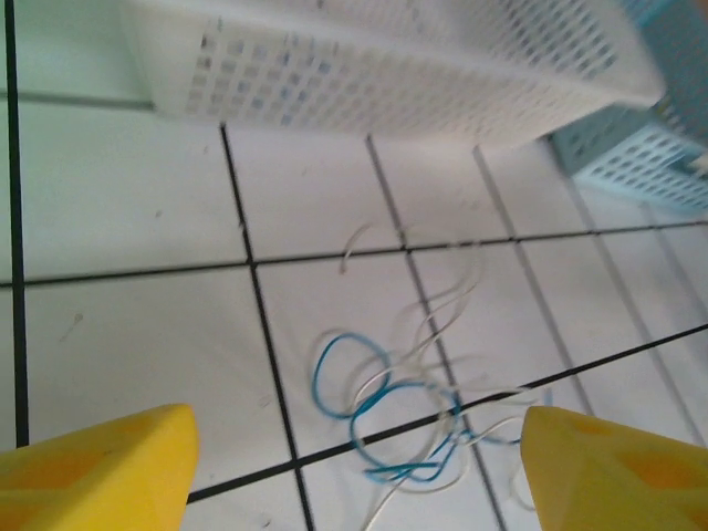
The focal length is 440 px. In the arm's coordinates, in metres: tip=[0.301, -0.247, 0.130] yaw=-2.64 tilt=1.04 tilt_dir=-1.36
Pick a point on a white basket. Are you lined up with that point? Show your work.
White basket: pixel (480, 71)
Spot straight below the gripper: (235, 467)
Error right in the picture: about 0.069 m
Error up in the picture: about 0.167 m
Picture right, in the arm's axes = (cos(yaw), sin(yaw)) = (cos(-2.64), sin(-2.64)) = (-0.877, -0.481)
Picture up, in the arm's axes = (-sin(yaw), cos(yaw)) = (0.481, -0.877)
Move = error right * picture right + error up * picture up = 0.069 * (-0.877, -0.481) + 0.167 * (0.481, -0.877) = (0.020, -0.180) m
Goal = tip + move = (0.301, -0.247) + (0.020, -0.180) = (0.321, -0.427) m
Distance to move = sqrt(0.020^2 + (-0.180)^2) = 0.181 m
Lined up (within 0.02 m)? 0.181 >= 0.02, so no
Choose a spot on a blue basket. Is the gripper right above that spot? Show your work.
Blue basket: pixel (645, 155)
Spot straight below the gripper: (235, 467)
Error right in the picture: about 0.282 m
Error up in the picture: about 0.236 m
Picture right, in the arm's axes = (cos(yaw), sin(yaw)) = (cos(-2.64), sin(-2.64)) = (-0.877, -0.481)
Picture up, in the arm's axes = (-sin(yaw), cos(yaw)) = (0.481, -0.877)
Move = error right * picture right + error up * picture up = 0.282 * (-0.877, -0.481) + 0.236 * (0.481, -0.877) = (-0.134, -0.343) m
Goal = tip + move = (0.301, -0.247) + (-0.134, -0.343) = (0.167, -0.590) m
Distance to move = sqrt((-0.134)^2 + (-0.343)^2) = 0.368 m
Lined up (within 0.02 m)? 0.368 >= 0.02, so no
